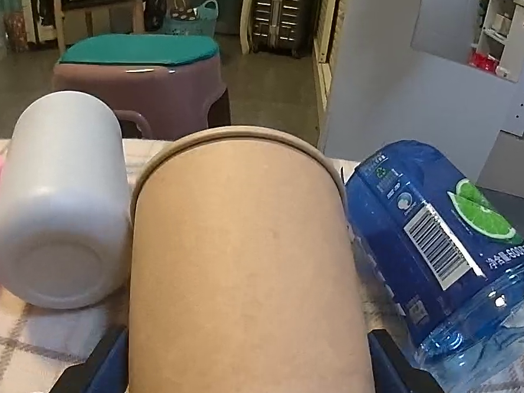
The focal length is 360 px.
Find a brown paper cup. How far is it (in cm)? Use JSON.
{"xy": [248, 340], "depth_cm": 7.8}
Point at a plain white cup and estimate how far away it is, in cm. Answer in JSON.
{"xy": [61, 228], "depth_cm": 12.3}
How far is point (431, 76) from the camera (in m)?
0.91
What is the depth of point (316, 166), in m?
0.12
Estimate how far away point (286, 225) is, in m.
0.10
